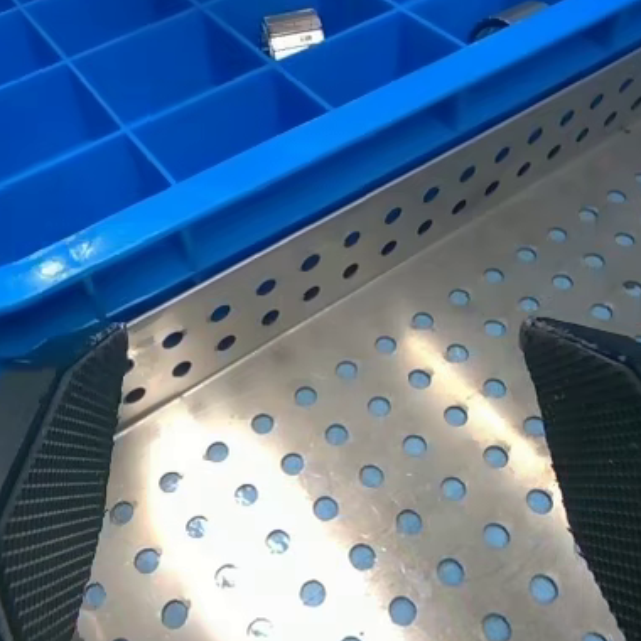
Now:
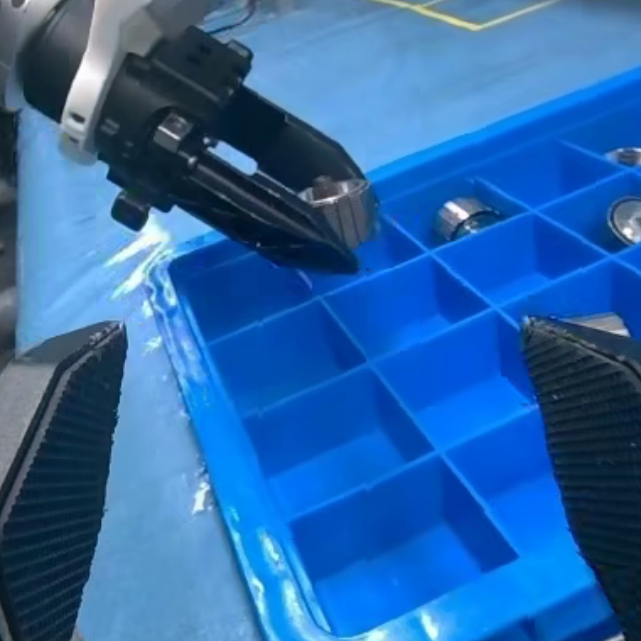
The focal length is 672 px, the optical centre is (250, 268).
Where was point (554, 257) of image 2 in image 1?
out of view
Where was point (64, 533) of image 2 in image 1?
on the gripper
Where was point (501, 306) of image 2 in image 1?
[207, 5]
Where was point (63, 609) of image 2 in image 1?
on the gripper
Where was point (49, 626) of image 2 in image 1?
on the gripper
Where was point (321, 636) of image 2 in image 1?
out of view
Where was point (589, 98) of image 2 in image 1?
out of view
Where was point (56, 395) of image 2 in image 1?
on the gripper
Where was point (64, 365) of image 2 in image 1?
on the gripper
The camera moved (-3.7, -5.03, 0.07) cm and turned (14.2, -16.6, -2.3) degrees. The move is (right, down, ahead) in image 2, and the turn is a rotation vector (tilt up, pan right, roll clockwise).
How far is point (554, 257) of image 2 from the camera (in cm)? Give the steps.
In image 1: out of view, so can't triangulate
Estimated depth ≈ 29.7 cm
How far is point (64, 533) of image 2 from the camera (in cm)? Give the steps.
In image 1: it moves with the camera, so can't triangulate
Estimated depth ≈ 7.5 cm
